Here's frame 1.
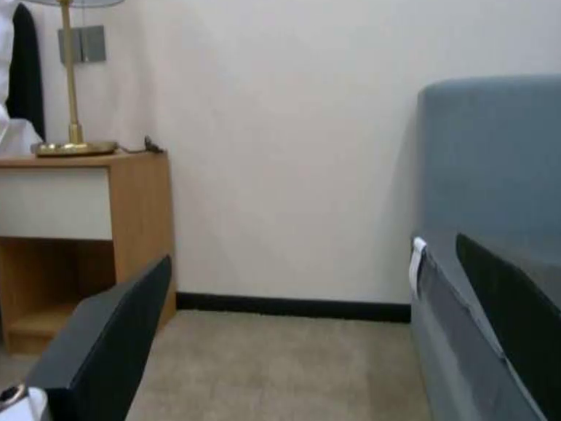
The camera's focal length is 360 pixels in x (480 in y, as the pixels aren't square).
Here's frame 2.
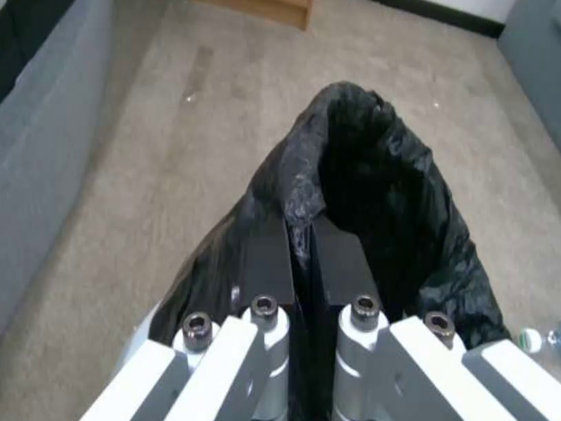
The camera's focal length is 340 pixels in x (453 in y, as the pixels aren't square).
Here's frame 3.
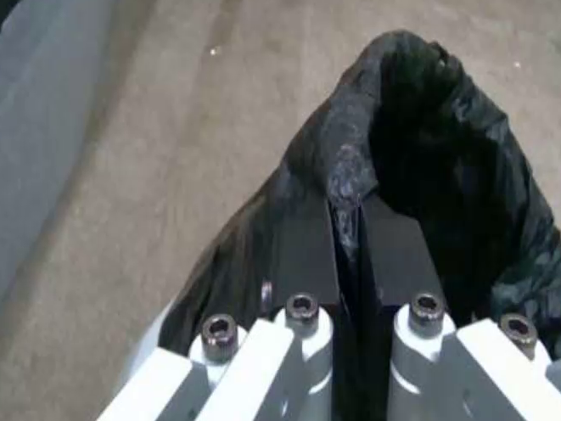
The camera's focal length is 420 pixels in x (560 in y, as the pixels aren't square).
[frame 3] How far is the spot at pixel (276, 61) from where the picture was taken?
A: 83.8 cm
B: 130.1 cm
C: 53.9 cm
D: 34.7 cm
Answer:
A
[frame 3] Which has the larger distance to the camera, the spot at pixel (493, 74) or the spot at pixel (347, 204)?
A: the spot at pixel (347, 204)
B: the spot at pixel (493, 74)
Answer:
B
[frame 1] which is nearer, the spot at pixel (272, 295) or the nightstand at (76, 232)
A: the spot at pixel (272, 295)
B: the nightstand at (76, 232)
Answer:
B
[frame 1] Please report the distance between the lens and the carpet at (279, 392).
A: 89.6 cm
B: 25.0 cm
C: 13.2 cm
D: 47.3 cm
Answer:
A
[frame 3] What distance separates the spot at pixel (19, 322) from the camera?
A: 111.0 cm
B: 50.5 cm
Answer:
B
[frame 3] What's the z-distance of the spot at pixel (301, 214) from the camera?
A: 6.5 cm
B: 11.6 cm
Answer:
B
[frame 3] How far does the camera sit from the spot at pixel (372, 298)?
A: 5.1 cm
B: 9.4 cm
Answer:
B
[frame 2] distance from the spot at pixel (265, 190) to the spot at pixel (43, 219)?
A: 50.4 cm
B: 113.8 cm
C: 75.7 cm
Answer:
A
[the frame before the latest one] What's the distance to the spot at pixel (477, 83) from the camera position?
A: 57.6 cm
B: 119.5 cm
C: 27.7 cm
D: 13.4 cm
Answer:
B
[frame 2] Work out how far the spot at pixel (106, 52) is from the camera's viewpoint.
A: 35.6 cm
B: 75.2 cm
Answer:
B
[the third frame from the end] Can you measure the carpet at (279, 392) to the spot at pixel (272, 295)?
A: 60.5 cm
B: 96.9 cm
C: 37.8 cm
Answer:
C
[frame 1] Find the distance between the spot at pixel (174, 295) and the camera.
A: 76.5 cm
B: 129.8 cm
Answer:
B
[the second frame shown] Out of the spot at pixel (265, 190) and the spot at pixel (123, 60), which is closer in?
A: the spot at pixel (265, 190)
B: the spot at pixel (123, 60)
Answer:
A
